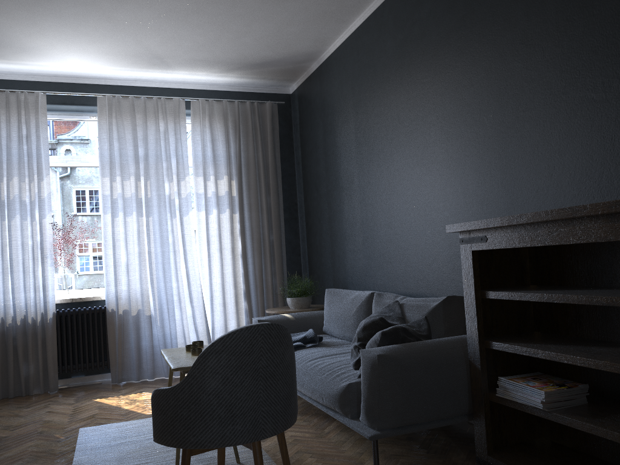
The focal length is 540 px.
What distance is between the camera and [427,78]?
354 centimetres

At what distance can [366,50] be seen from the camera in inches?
170

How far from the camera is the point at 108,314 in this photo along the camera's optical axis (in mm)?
5117

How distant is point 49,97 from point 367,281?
11.6 ft

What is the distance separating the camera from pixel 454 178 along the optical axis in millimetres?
3314

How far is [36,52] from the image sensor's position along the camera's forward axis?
465 centimetres

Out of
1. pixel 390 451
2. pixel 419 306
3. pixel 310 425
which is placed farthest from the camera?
pixel 310 425

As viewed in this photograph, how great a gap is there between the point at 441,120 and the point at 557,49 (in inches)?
38.0

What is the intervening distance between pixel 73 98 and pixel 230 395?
170 inches

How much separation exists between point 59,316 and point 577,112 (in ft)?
14.9

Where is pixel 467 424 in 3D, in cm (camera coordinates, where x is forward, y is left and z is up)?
(323, -95, -110)

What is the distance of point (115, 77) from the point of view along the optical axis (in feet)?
17.6

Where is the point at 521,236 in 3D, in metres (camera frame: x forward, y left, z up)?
(2.21, -0.87, 0.02)

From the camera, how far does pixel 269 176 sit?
18.9 feet

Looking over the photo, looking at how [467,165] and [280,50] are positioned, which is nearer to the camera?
[467,165]

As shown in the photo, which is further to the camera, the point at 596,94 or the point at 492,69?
the point at 492,69

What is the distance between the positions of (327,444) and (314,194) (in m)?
3.01

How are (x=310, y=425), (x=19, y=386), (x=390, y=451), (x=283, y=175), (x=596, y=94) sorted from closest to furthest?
(x=596, y=94) → (x=390, y=451) → (x=310, y=425) → (x=19, y=386) → (x=283, y=175)

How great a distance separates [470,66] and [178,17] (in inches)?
92.1

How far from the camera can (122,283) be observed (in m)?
5.14

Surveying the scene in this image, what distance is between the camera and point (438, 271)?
11.6ft

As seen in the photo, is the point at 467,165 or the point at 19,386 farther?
the point at 19,386

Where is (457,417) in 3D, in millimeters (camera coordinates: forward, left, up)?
(2652, -728, -871)
